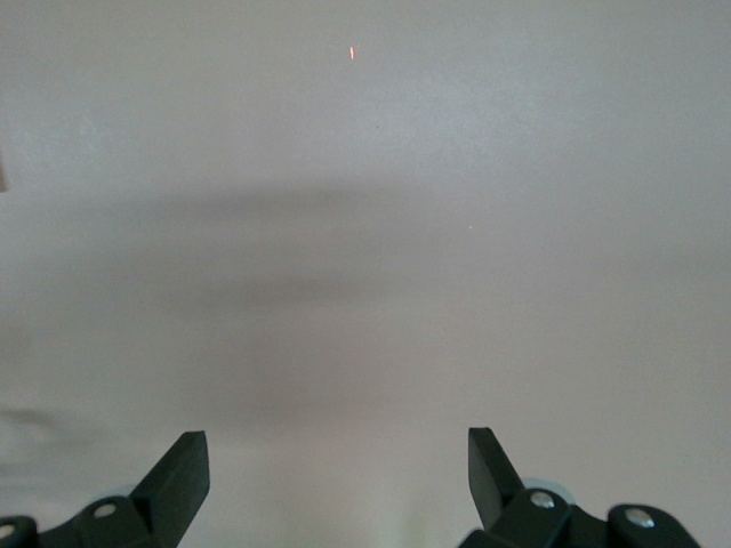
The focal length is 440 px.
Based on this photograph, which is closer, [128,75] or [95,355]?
[128,75]

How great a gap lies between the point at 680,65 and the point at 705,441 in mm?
478

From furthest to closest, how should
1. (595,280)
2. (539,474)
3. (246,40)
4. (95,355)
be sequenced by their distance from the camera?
(539,474) > (95,355) > (595,280) > (246,40)

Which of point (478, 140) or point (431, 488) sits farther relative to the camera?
point (431, 488)

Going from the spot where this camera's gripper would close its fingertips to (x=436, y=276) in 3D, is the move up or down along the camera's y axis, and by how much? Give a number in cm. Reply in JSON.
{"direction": "up", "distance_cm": 5.8}

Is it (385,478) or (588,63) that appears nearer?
(588,63)

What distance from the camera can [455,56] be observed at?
46.8 centimetres

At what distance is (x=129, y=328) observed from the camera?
0.555 m

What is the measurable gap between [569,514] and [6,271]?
0.659 meters

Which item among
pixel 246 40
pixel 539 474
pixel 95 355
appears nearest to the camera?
pixel 246 40

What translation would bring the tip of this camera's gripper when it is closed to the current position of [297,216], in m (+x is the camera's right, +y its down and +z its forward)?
(-0.072, -0.129, 0.352)

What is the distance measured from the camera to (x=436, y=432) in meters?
0.589

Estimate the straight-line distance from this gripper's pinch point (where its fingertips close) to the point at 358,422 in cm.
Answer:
44.5

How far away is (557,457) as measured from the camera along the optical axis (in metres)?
0.597

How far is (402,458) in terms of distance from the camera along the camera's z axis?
1.971 feet

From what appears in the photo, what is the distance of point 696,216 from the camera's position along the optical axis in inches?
20.04

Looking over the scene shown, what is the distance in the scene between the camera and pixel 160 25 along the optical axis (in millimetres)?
464

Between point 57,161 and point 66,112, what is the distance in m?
0.057

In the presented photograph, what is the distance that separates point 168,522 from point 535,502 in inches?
3.79

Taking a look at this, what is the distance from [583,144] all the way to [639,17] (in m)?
0.134

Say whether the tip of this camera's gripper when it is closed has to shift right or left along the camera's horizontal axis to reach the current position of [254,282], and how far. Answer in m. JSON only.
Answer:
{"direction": "left", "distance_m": 0.128}

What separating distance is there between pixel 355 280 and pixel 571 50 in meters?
0.344

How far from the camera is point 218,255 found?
0.529 metres

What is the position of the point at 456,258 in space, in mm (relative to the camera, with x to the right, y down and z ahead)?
(105, -20, 527)

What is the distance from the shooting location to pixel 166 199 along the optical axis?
512mm

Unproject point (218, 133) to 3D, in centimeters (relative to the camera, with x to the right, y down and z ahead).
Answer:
(-16.7, -16.0, 49.2)

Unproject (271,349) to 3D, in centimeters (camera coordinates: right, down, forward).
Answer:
(-12.3, 9.4, 56.0)
